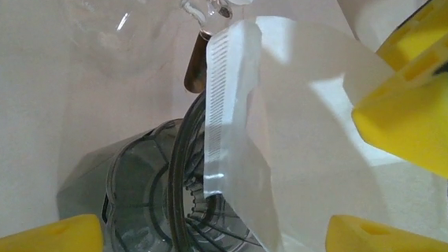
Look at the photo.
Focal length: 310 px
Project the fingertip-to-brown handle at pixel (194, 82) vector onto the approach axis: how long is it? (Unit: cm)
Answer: 19.2 cm
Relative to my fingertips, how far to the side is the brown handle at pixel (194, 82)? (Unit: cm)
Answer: Left: 1.6 cm
